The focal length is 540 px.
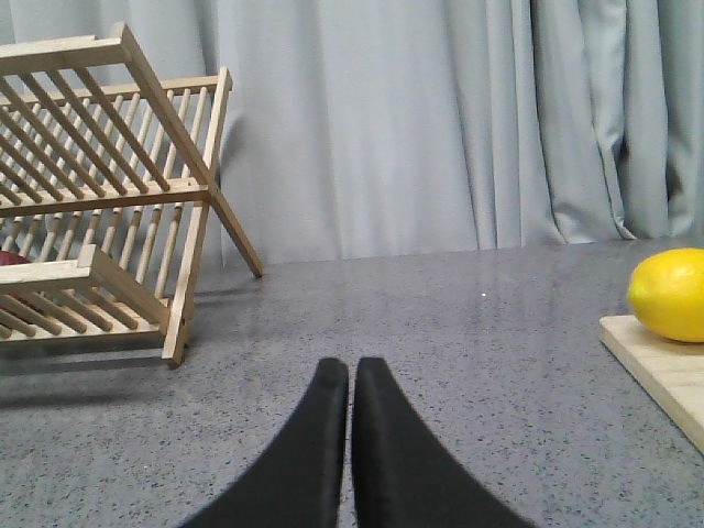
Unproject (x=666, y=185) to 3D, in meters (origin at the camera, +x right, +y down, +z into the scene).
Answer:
(0.415, -0.075, 0.726)

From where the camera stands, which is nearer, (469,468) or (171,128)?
(469,468)

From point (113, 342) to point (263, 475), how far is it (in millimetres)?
529

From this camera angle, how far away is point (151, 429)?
0.370 meters

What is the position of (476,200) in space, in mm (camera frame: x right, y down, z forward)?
(175, -58, 766)

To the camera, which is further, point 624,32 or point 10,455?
point 624,32

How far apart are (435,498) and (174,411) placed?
365 millimetres

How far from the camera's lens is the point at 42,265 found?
0.375 meters

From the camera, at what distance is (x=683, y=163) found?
71.3cm

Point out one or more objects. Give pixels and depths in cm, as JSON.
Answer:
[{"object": "wooden dish rack", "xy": [105, 198], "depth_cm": 55.0}, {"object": "lemon", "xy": [671, 293], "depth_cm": 35.1}]

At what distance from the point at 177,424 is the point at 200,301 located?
11.31 inches

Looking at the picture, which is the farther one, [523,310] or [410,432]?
[523,310]

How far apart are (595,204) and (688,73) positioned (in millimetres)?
193

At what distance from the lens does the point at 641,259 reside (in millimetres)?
645

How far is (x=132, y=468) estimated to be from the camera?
1.077ft

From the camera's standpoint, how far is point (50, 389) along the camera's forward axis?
45.0cm

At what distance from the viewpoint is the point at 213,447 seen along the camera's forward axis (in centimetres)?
34.1

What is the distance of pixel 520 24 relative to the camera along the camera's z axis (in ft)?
2.238
